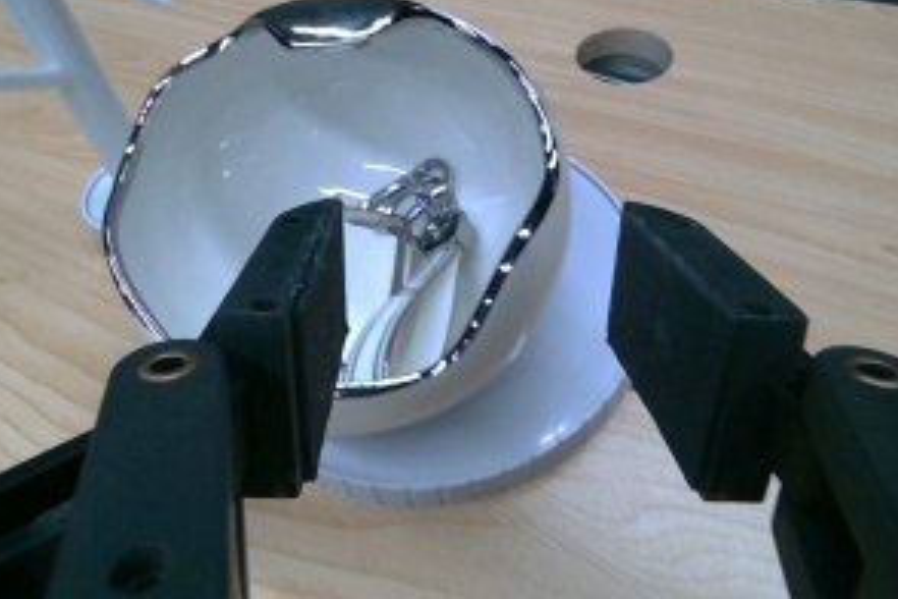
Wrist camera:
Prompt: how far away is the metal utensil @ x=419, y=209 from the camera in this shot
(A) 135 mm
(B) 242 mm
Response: B

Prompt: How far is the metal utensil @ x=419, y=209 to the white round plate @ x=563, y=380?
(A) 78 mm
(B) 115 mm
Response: A

